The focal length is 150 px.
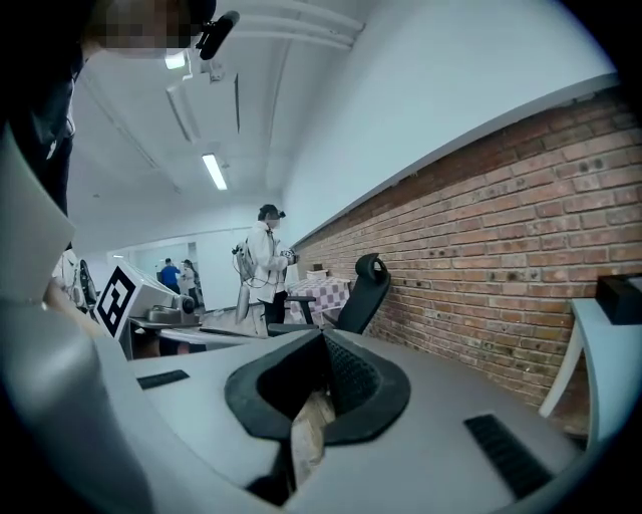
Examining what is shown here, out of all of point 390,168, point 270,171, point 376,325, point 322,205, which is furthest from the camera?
point 270,171

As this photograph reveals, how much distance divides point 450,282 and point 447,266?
85mm

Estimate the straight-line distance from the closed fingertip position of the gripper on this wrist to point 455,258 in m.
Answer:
0.824

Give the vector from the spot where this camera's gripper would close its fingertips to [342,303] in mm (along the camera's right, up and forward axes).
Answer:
(199, -434, 1378)

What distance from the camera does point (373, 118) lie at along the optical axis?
0.742 metres

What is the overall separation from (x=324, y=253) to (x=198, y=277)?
11.793 feet

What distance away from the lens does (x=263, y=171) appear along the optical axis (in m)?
3.025

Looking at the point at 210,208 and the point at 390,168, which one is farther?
the point at 210,208

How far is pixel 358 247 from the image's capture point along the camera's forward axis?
1.365m

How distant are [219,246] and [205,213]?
3.180 feet

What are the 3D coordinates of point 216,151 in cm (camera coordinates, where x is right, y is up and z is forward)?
(-191.4, 186.3, 204.7)

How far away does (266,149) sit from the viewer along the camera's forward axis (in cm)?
234.4

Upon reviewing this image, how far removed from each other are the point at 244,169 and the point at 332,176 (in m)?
2.554

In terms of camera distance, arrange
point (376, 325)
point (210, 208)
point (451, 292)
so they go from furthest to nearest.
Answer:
point (210, 208)
point (376, 325)
point (451, 292)

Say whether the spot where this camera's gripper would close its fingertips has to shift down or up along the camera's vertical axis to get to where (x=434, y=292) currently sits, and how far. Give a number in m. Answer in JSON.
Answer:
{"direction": "down", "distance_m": 0.156}

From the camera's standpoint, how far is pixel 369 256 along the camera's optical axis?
93.3 centimetres

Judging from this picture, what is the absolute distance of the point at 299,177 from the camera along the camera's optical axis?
2282 millimetres

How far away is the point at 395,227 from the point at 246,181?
3.701 m

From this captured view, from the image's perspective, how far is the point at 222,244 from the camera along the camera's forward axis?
3.453 metres

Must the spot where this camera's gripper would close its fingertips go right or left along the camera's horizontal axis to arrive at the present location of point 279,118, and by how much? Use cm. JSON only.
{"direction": "left", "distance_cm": 63.6}

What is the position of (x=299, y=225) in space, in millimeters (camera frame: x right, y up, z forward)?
(-430, 538, 2651)

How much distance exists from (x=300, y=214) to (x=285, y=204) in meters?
1.345

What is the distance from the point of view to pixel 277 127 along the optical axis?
1.884m

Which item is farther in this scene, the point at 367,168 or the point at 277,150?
the point at 277,150

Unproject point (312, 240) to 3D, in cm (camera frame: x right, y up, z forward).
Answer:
(-18.7, 25.4, 253.2)

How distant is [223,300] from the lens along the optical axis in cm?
340.5

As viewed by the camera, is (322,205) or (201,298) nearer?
(322,205)
